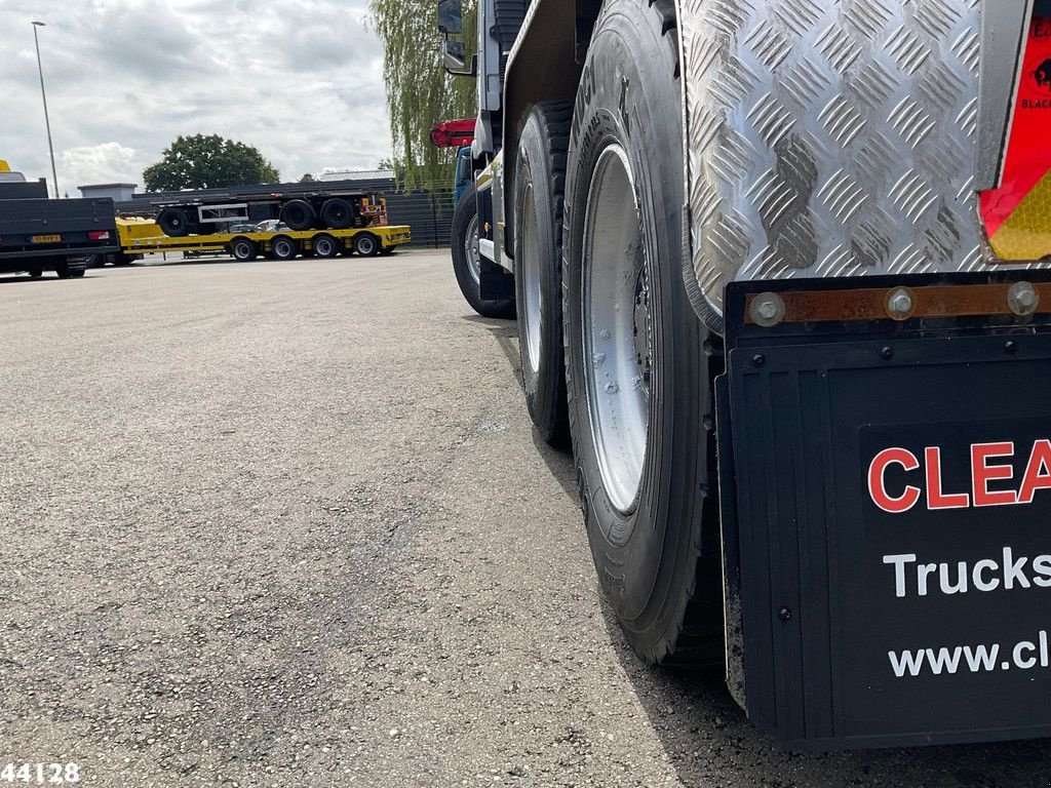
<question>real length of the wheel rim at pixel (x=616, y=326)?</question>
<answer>0.59 meters.</answer>
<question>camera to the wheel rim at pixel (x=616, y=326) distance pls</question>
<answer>2.22 meters.</answer>
